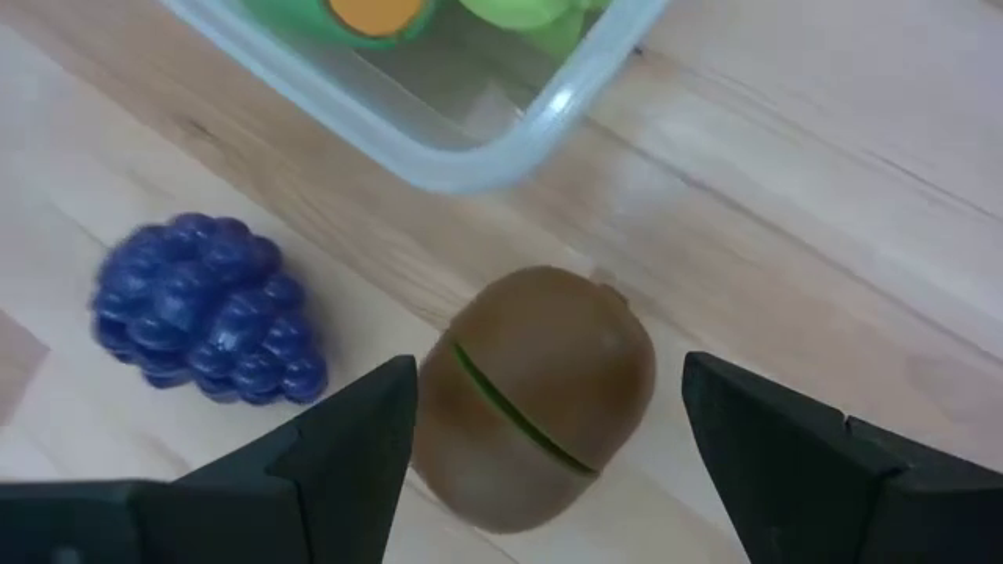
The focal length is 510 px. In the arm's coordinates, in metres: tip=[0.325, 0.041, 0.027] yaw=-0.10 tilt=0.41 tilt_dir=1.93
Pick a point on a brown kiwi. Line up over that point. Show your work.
Brown kiwi: at (541, 398)
Spot straight below the gripper: (552, 372)
Error right in the picture ≈ -0.002 m
Error up in the picture ≈ -0.005 m
Picture right, in the arm's axes = (cos(yaw), sin(yaw)) = (cos(-0.10), sin(-0.10)) = (0.995, -0.100)
Picture up, in the arm's axes = (-sin(yaw), cos(yaw)) = (0.100, 0.995)
Move = error right × picture right + error up × picture up = -0.002 × (0.995, -0.100) + (-0.005) × (0.100, 0.995) = (-0.002, -0.005) m
New position = tip + move = (0.325, 0.041) + (-0.002, -0.005) = (0.323, 0.036) m
Distance to move = √((-0.002)² + (-0.005)²) = 0.005 m
Already lined up (within 0.02 m)? 0.005 < 0.02, so yes
